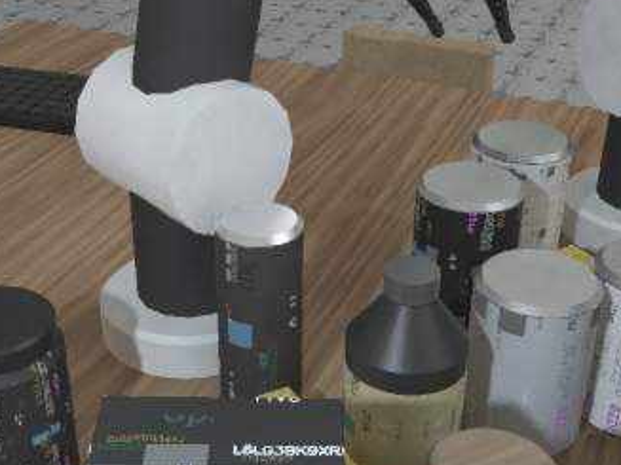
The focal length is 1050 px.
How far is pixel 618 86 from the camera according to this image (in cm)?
79.8

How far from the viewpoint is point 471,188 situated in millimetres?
711

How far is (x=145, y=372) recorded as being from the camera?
70.2 cm

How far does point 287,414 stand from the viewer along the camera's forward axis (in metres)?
0.394

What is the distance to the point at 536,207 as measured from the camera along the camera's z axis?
776 mm

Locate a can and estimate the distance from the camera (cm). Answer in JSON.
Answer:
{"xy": [466, 224], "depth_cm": 69.5}

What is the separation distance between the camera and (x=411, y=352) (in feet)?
1.794

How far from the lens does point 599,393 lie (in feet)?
2.119
